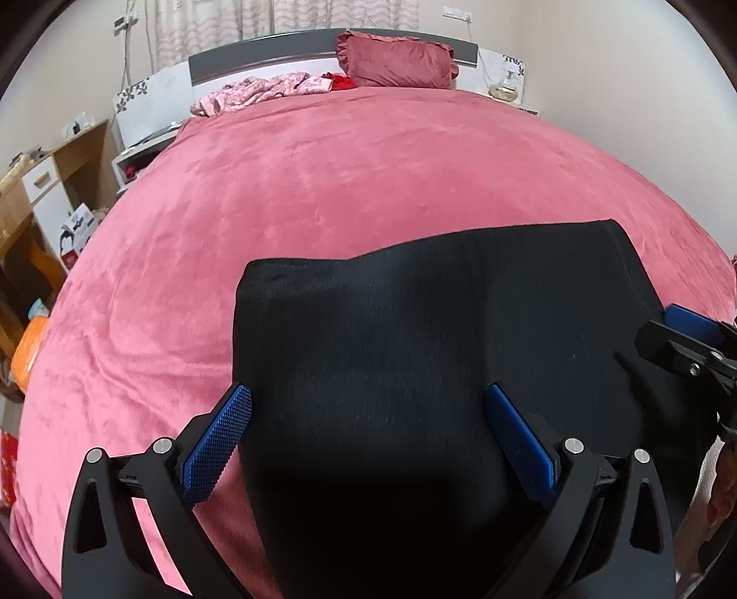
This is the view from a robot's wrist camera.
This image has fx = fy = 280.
the surface at (171, 504) z distance from camera:
39 millimeters
viewer distance to the surface at (217, 260):
215 millimeters
the surface at (281, 135) camera depth:
461 millimeters
the surface at (203, 253) distance from viewpoint:
222 millimeters
the surface at (416, 543) z-depth:
79 millimeters
the surface at (365, 402) z-depth:
112 millimeters
